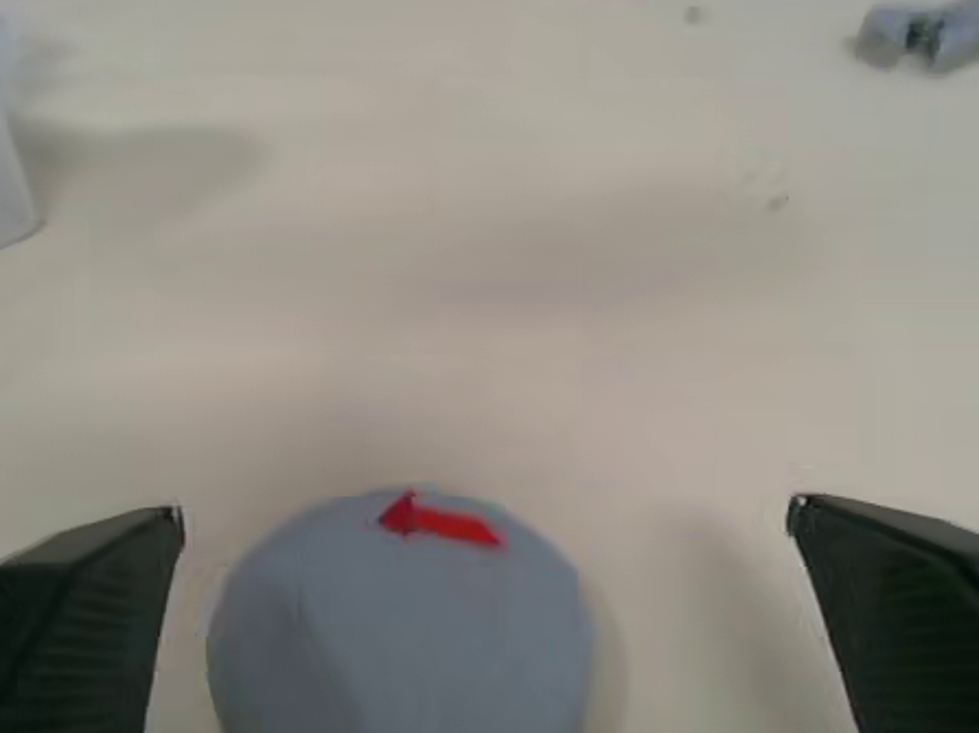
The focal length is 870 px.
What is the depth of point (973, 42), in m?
0.277
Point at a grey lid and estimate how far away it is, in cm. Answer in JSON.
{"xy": [401, 657], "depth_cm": 10.3}
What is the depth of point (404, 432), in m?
0.148
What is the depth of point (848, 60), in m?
0.280
